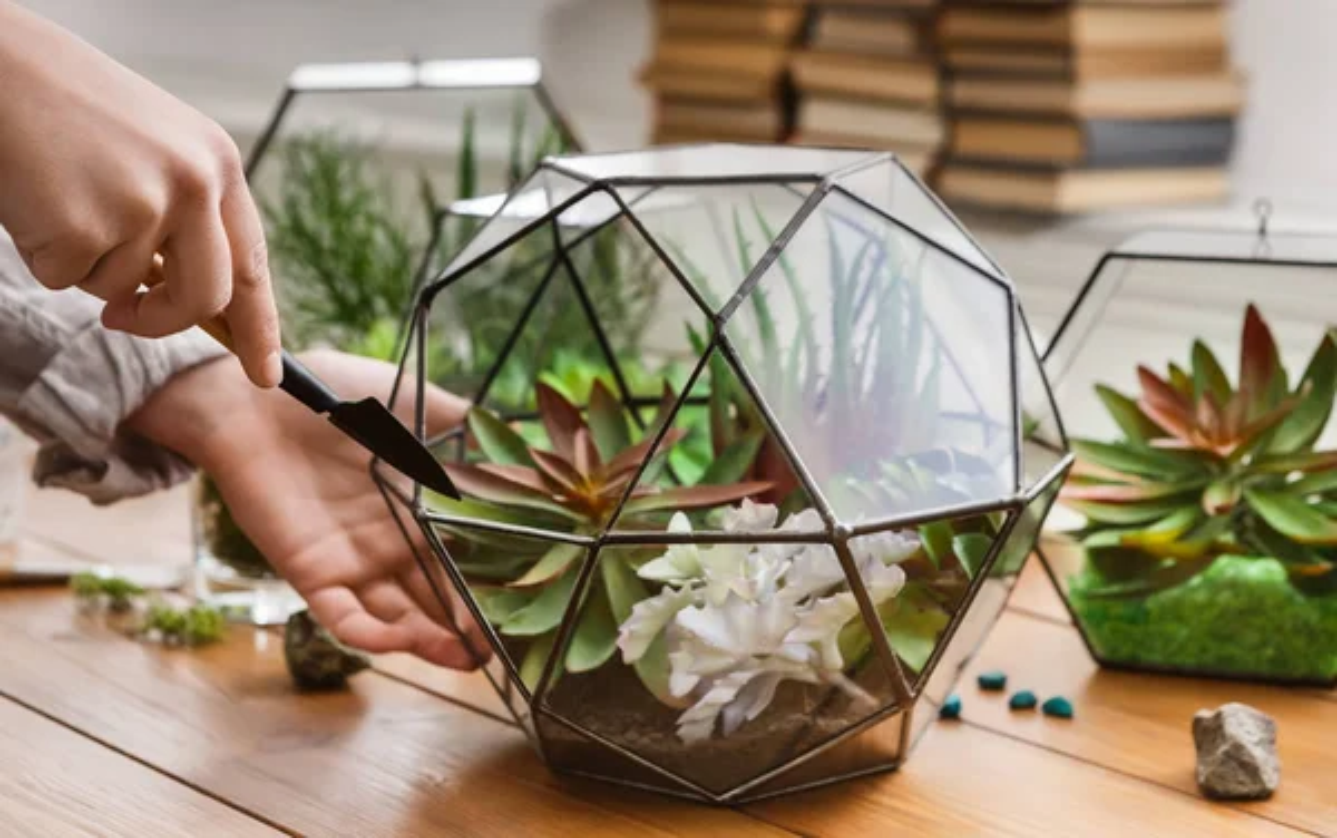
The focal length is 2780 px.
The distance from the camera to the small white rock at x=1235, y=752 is 39.4 inches.
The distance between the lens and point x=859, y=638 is 37.7 inches.
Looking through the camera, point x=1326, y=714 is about 43.0 inches away.
